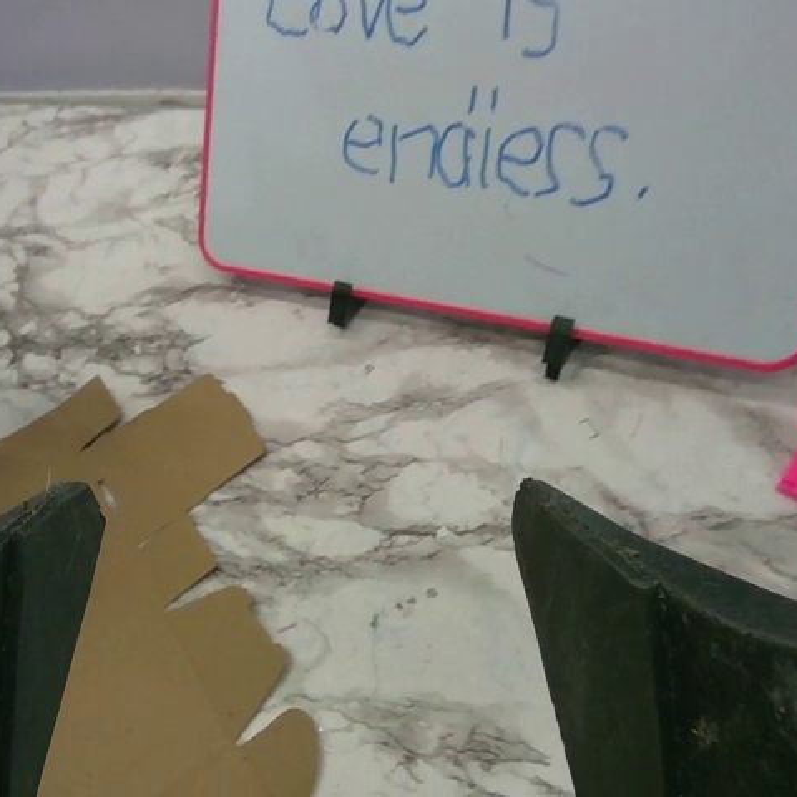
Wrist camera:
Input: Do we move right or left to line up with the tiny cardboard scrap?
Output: left
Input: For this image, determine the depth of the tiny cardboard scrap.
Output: 40.7 cm
